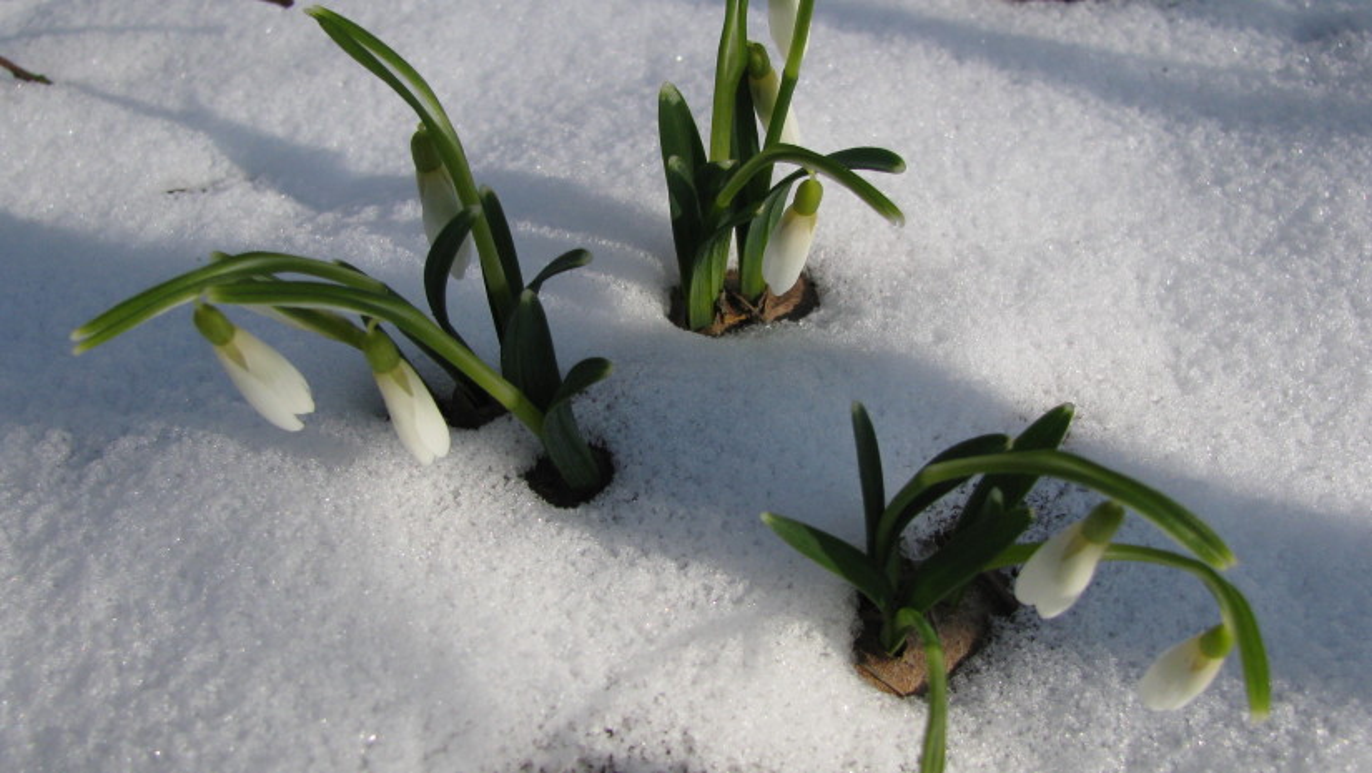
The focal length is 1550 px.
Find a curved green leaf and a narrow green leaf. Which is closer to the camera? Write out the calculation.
Curved green leaf: at (814, 167), depth ≈ 33.9 cm
Narrow green leaf: at (1101, 484), depth ≈ 27.6 cm
Depths: 27.6 < 33.9
Closer: narrow green leaf
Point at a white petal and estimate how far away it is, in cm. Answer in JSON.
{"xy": [266, 379], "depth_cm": 30.0}
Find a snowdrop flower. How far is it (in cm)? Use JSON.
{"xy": [438, 196], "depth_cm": 34.4}
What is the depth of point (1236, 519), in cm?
38.1
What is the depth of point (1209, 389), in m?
0.407
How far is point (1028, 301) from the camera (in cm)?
42.4
